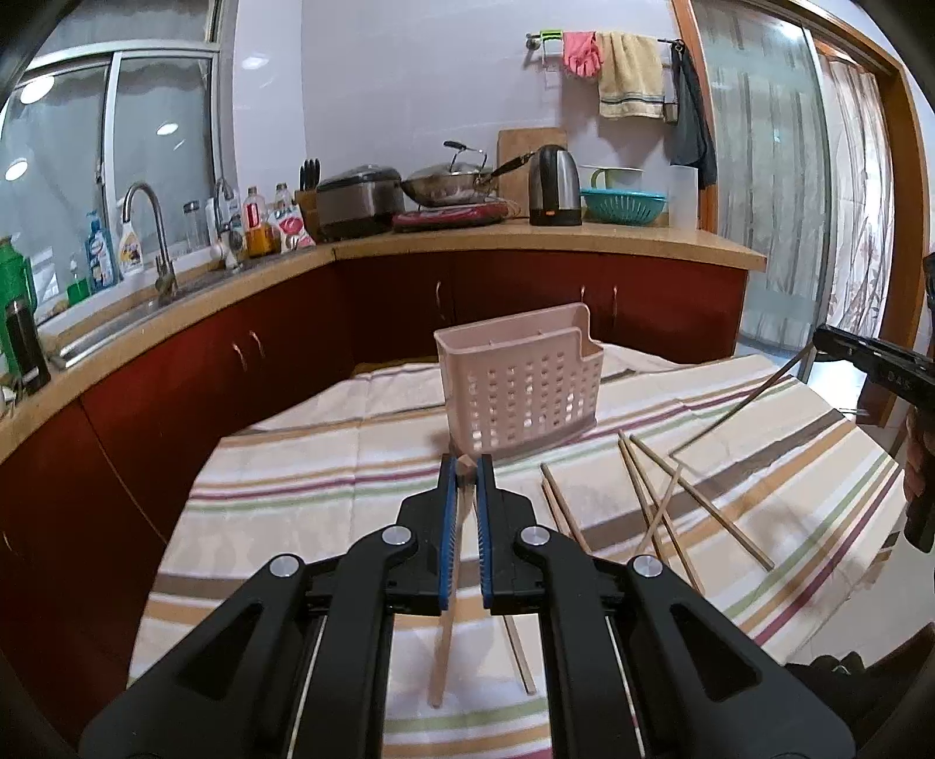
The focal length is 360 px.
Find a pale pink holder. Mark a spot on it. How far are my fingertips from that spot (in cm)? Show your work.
Where the fingertips would meet: at (467, 471), depth ~ 13.1 cm
Pale pink holder: at (520, 380), depth ~ 35.5 cm
Forward = object depth - fingertip depth = 35.5 - 13.1 = 22.4 cm
Right of the fingertips ~ 5.3 cm
Down from the fingertips ~ -3.1 cm
Straight-line distance = sqrt(forward**2 + right**2 + down**2) = sqrt(22.4**2 + 5.3**2 + (-3.1)**2) = 23.2 cm
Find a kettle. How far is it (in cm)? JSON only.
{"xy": [553, 172], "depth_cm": 80.1}
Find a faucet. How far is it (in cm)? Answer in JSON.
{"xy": [167, 285], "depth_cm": 78.2}
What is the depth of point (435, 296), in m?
0.92
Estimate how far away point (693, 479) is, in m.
0.33
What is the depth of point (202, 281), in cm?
83.5
